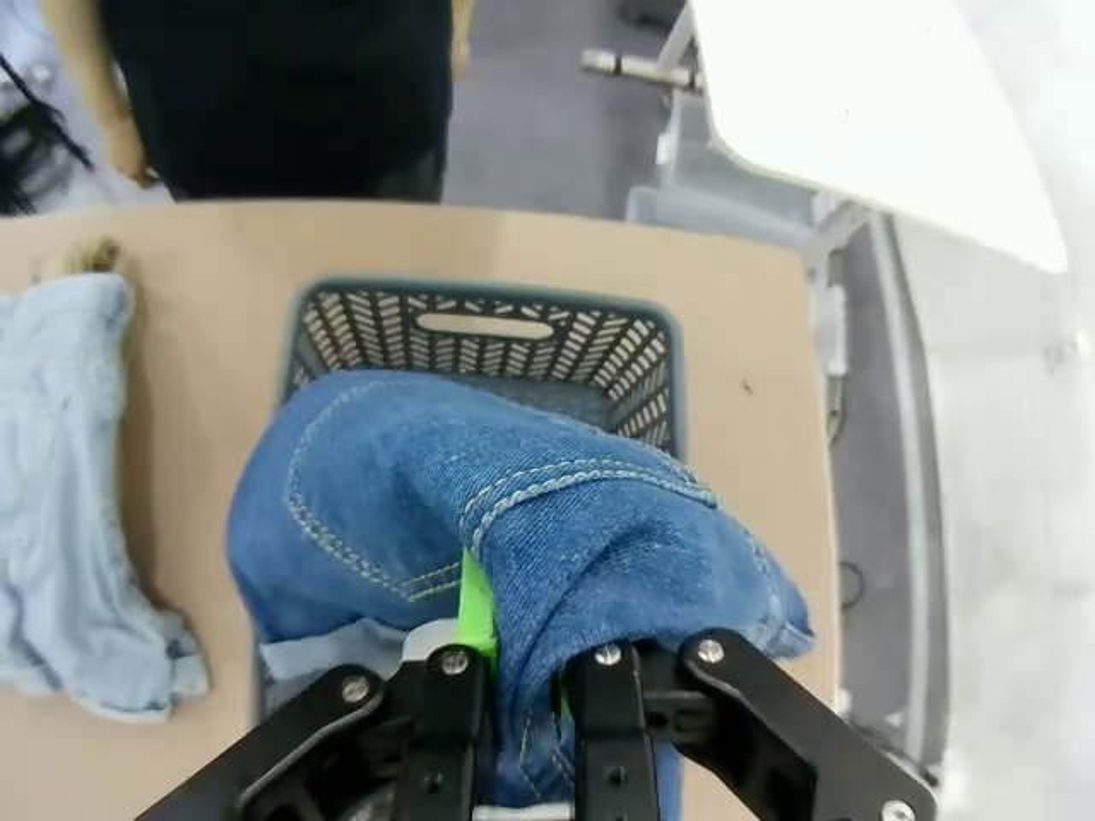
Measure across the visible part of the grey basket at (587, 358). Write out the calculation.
Actual size ≈ 22.0 cm
Edge pixels: (289, 328), (682, 382)
Size in pixels = sqrt((682 - 289)^2 + (382 - 328)^2) = 397 px
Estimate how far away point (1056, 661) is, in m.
0.978
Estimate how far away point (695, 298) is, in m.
0.505
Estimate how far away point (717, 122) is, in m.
0.581
